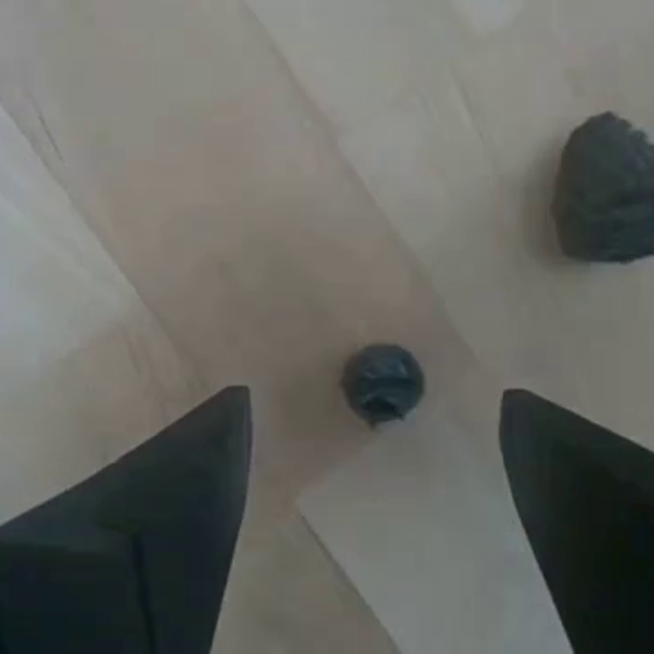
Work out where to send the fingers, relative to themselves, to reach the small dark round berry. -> Left 1 millimeter, up 11 millimeters, back 4 millimeters.
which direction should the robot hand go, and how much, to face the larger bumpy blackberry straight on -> Right 37 millimeters, up 43 millimeters.
